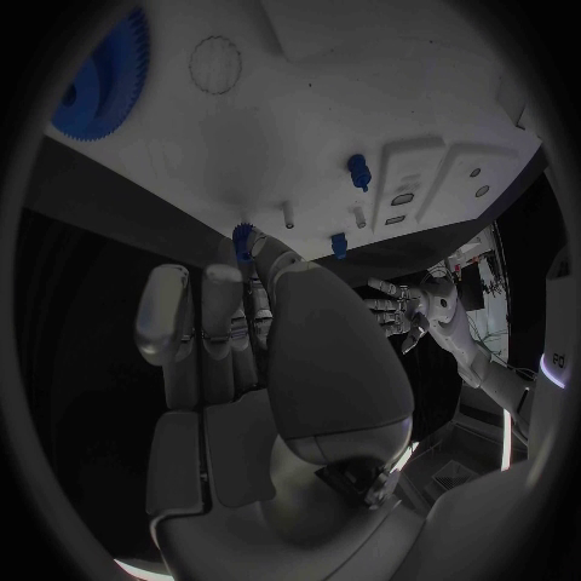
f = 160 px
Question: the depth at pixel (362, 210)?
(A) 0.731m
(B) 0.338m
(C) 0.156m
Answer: C

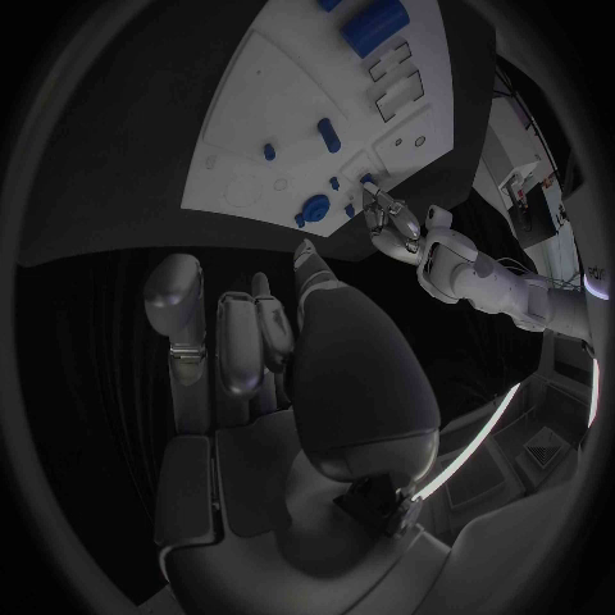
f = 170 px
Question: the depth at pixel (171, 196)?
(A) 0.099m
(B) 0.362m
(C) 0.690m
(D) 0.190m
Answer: D

